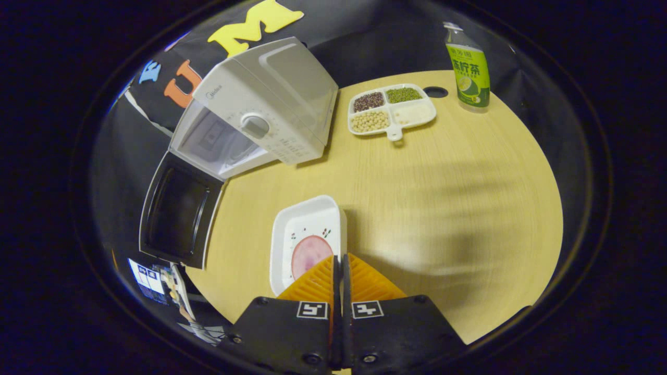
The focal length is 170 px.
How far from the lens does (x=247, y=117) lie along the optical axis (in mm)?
174

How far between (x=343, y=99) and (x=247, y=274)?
496 millimetres

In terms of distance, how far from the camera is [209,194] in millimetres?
413

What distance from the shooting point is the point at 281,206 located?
28.6 cm

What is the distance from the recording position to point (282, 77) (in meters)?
0.177

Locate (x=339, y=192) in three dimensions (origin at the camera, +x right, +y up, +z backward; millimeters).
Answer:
(5, -2, -236)

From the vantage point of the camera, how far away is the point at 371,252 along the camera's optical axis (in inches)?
6.88

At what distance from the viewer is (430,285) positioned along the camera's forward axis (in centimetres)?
12.5

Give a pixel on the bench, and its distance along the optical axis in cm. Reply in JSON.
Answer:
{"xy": [443, 208], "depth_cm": 15.6}

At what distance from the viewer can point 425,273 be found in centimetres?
13.5

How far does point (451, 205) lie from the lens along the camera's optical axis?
15.2cm

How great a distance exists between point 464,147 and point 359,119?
0.181 m

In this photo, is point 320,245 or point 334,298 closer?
point 334,298

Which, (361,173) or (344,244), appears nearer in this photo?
(344,244)

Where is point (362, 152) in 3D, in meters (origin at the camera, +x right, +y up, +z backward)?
(0.042, 0.068, -0.248)

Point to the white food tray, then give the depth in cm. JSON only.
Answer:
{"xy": [307, 234], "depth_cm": 20.0}

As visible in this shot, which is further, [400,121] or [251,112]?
[400,121]

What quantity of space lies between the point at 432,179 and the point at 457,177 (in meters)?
0.034

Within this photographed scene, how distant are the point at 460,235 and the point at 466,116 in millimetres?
208
